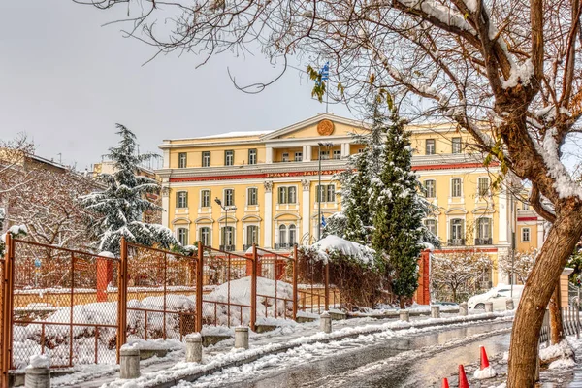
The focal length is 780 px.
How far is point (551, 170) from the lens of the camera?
959cm

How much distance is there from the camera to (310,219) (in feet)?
261

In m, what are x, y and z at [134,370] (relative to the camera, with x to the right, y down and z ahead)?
(-2.60, 2.92, 12.95)

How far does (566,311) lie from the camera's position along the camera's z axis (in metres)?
21.3

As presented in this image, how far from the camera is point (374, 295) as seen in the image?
3484 cm

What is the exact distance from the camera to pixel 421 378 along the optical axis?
46.3ft

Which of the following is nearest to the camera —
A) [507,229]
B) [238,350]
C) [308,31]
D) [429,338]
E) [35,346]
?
[308,31]

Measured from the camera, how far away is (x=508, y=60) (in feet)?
30.0

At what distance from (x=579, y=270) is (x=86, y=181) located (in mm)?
35324

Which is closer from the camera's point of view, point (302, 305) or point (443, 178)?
point (302, 305)

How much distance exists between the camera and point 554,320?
16172 mm

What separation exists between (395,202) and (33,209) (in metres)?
21.9

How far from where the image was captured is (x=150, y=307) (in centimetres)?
1733

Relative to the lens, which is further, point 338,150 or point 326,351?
point 338,150

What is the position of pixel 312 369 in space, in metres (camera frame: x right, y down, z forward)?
(0.43, 3.48, 15.49)

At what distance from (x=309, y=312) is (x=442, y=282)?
38.8 metres

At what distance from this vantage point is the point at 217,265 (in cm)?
2159

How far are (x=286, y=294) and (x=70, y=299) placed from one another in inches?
498

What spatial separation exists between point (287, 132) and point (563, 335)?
210 feet

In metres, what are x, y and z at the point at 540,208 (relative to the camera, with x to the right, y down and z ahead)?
(3.91, 0.22, 12.23)

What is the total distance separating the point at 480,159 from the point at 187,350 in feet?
22.1

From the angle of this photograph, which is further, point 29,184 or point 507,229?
point 507,229

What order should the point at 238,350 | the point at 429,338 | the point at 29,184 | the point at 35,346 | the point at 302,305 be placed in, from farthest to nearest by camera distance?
the point at 29,184 → the point at 302,305 → the point at 429,338 → the point at 238,350 → the point at 35,346
